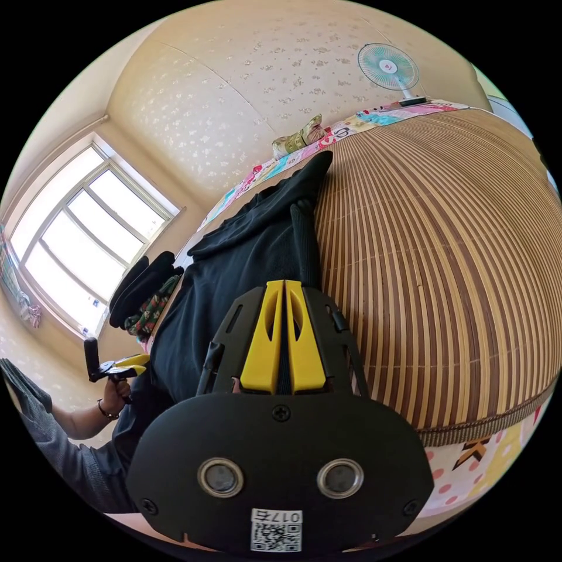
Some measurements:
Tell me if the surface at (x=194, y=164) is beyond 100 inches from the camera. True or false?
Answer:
False.
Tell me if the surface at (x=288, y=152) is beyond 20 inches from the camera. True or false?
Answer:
True.
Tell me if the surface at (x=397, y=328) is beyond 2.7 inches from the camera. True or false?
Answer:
True.
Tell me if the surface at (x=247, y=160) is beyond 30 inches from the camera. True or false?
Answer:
True.
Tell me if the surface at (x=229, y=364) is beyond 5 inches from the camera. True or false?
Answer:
False.
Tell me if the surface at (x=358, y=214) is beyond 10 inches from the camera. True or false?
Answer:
False.
